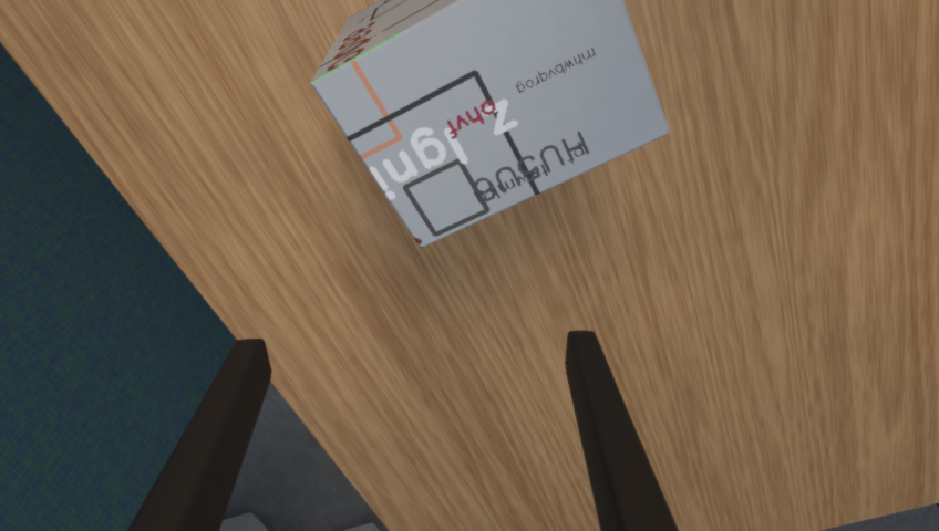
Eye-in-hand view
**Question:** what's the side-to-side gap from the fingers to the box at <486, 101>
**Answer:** right by 1.8 centimetres

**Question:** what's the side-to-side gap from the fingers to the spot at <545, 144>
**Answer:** right by 3.4 centimetres

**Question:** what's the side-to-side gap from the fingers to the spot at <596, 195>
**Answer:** right by 7.1 centimetres

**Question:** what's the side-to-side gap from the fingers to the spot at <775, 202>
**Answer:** right by 15.2 centimetres

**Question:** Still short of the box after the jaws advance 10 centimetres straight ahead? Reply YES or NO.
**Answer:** NO

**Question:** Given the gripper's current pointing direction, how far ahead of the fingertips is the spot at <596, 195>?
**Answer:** 14.2 centimetres

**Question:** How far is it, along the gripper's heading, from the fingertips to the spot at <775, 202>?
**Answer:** 14.2 centimetres

